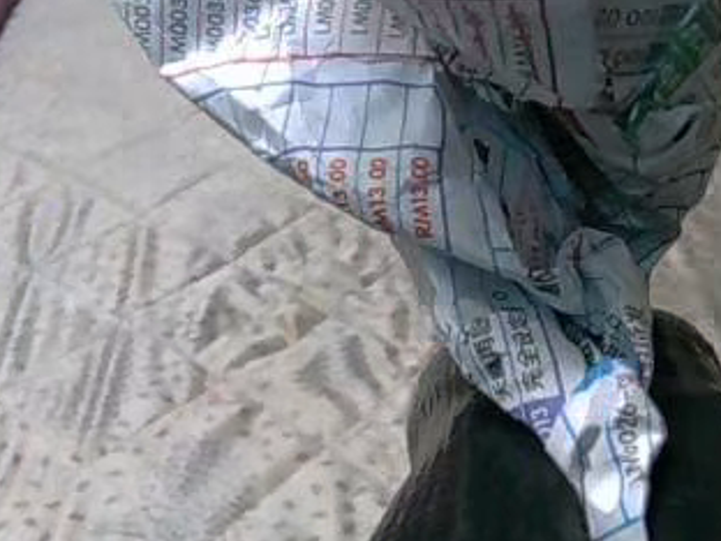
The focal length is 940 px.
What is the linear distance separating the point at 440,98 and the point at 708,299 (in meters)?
0.649

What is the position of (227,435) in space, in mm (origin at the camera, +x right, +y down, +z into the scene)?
(-78, 100, 583)

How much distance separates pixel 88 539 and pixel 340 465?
14.0 cm

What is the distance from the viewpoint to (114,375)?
63.1 centimetres

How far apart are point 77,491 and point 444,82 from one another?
0.532m

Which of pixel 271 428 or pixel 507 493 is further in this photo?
pixel 271 428

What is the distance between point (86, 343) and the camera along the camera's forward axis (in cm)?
65.7

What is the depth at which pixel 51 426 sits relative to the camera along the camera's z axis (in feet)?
1.961

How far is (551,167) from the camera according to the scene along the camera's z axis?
7.3 cm

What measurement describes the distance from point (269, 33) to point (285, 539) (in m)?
0.477

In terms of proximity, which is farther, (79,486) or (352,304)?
(352,304)

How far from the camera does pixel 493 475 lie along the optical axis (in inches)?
2.43

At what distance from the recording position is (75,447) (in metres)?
0.583

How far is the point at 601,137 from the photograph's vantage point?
7.1 cm

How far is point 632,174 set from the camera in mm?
75

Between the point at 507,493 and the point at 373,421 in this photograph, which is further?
the point at 373,421

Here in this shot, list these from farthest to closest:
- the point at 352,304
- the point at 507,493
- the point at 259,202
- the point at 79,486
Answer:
1. the point at 259,202
2. the point at 352,304
3. the point at 79,486
4. the point at 507,493

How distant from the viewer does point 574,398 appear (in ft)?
0.214

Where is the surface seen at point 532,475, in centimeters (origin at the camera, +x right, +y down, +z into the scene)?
(1.2, 1.4, 6.2)

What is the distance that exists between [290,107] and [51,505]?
20.66 inches

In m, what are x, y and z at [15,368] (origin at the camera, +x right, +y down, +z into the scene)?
(-0.218, 0.064, 0.639)

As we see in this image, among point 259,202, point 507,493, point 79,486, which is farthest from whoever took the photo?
point 259,202
